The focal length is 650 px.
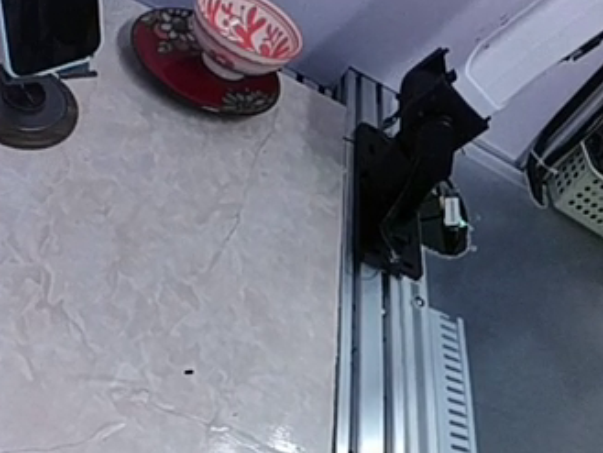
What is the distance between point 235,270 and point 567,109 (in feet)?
1.769

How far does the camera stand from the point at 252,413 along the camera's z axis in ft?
1.351

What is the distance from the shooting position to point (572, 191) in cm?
80.3

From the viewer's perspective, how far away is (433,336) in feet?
1.791

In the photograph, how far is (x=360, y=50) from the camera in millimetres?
772

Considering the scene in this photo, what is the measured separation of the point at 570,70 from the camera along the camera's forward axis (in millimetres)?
763

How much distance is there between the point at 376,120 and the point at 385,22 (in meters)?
0.121

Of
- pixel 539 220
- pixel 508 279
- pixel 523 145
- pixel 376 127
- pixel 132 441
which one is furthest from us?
pixel 523 145

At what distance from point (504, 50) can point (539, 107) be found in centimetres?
34.5

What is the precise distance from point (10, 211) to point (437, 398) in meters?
0.351

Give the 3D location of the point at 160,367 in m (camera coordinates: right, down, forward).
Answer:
(-0.090, 0.090, 0.399)

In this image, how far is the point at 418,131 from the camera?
55.2 centimetres

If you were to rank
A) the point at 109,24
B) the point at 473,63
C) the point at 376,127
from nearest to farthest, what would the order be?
1. the point at 473,63
2. the point at 109,24
3. the point at 376,127

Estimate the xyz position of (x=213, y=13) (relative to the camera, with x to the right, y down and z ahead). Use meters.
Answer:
(-0.090, -0.214, 0.627)

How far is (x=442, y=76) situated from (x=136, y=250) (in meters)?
0.284

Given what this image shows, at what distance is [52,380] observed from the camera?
355mm

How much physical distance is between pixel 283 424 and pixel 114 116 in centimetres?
28.4

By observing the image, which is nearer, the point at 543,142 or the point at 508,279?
the point at 508,279

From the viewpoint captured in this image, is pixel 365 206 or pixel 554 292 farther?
pixel 554 292

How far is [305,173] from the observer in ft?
1.987

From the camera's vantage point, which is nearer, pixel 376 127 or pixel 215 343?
pixel 215 343

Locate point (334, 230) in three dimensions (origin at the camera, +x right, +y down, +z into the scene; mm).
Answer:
(29, 3, 572)

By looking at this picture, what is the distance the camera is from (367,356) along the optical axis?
49.5cm
